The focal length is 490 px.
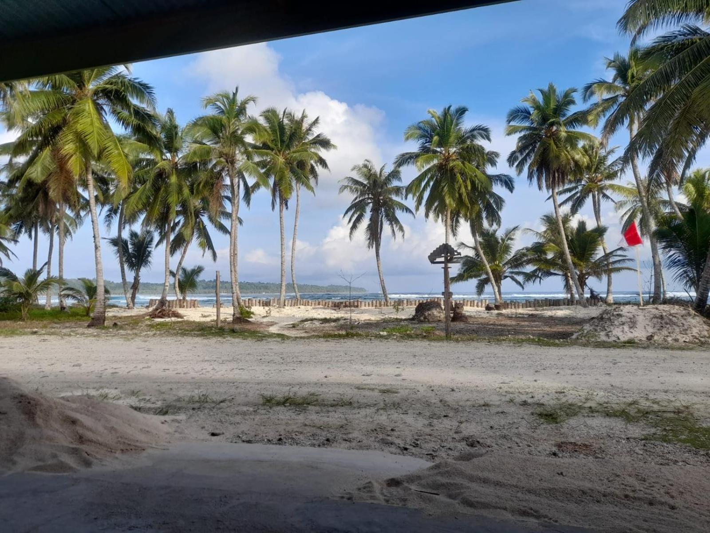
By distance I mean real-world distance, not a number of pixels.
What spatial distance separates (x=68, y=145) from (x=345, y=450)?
16779 millimetres

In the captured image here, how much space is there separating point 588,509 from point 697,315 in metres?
12.0

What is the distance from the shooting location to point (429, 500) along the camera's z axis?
9.23ft

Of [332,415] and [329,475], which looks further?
[332,415]

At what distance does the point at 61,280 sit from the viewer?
2097cm

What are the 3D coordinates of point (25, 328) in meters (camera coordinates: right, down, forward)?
(-10.80, 2.04, 15.99)

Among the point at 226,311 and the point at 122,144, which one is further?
the point at 226,311

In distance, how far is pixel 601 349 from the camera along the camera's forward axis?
9961 millimetres

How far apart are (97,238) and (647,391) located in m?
18.7

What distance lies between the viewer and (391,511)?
2.61 meters

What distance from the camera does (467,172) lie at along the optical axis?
1064 inches

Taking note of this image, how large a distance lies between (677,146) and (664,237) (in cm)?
652

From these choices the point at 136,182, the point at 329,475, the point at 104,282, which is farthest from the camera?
the point at 136,182

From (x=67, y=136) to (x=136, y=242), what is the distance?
21.7 metres

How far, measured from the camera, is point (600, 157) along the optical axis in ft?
105

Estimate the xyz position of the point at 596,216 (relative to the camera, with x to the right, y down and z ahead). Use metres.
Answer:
(16.44, -3.43, 33.19)

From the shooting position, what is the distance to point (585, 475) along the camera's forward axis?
10.7 feet

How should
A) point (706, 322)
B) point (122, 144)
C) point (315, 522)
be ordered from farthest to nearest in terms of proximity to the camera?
point (122, 144)
point (706, 322)
point (315, 522)

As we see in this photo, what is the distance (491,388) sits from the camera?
20.6 feet

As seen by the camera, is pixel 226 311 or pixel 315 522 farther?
pixel 226 311

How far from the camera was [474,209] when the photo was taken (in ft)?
95.9

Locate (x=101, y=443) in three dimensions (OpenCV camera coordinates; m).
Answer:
(-1.96, 1.37, 3.77)

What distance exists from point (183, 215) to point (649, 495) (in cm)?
3270
